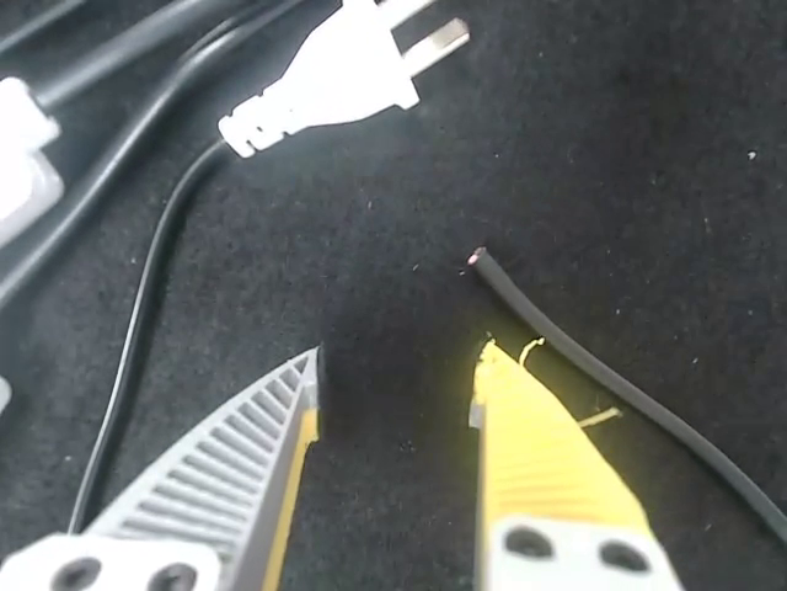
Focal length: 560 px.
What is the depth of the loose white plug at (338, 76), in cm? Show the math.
Real size ≈ 2.0 cm
Opposite edges: (304, 41), (375, 114)
Apparent size = √((375 - 304)² + (114 - 41)²) = 102 px
Depth = focal length × real size / apparent size = 560 × 2.0 / 102 = 11.0 cm
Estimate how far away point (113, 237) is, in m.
0.121
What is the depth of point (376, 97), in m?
0.113
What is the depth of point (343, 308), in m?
0.131
